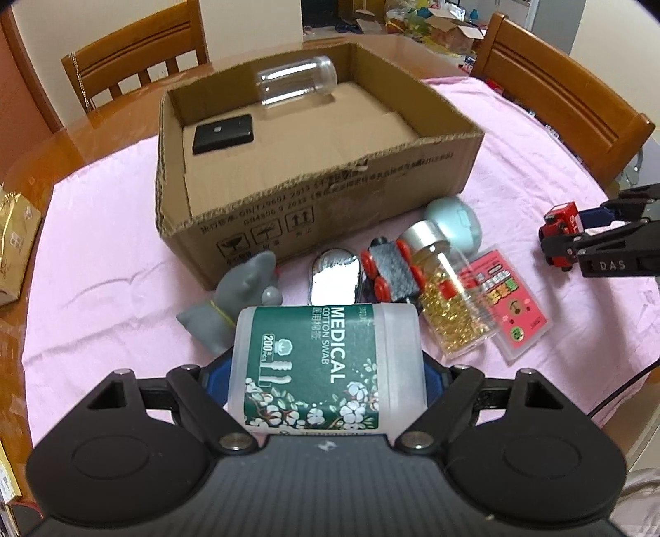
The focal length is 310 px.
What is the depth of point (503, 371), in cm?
19.5
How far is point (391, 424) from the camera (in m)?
0.100
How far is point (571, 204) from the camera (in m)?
0.211
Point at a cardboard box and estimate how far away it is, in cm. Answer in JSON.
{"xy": [450, 32], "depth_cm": 205.8}
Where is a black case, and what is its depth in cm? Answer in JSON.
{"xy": [232, 131], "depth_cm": 29.3}
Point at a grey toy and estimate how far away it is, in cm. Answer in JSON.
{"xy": [251, 284], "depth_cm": 17.7}
